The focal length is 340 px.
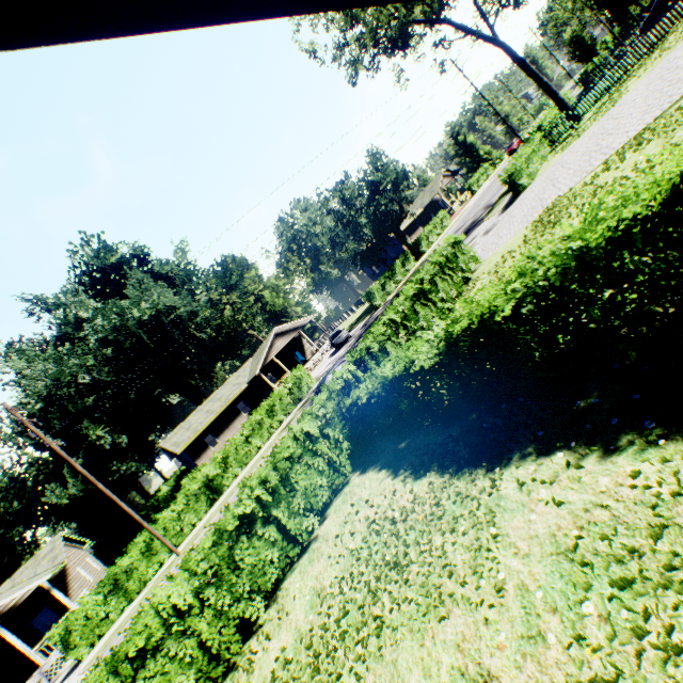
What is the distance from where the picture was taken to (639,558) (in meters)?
2.85

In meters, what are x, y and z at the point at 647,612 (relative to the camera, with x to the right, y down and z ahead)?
(2.27, 2.01, 2.54)

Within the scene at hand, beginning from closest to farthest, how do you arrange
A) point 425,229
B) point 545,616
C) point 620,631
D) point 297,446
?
point 620,631, point 545,616, point 297,446, point 425,229

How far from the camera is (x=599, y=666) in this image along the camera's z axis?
2590 millimetres

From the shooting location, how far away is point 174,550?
60.3ft

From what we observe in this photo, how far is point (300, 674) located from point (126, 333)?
2044 inches

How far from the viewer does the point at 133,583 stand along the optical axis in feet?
62.9

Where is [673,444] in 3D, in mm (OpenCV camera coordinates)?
(3194, 990, 3281)

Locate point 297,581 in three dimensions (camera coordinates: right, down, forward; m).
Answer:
(-0.96, 5.19, 7.39)

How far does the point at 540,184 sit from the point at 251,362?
125 ft

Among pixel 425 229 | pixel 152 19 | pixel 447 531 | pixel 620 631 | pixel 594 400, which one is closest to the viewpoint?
pixel 152 19

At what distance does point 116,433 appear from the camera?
1704 inches

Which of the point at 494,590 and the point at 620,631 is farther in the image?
the point at 494,590

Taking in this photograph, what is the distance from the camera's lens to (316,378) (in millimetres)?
32188

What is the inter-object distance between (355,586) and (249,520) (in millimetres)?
3083

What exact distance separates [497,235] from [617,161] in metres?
8.25

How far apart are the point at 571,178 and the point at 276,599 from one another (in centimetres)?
1696

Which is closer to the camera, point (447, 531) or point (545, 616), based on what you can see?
point (545, 616)

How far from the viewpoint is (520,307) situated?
16.3 ft

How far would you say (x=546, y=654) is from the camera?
2928mm

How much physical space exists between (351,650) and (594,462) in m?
4.13

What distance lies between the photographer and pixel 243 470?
77.2 ft

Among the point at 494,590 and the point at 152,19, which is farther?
the point at 494,590
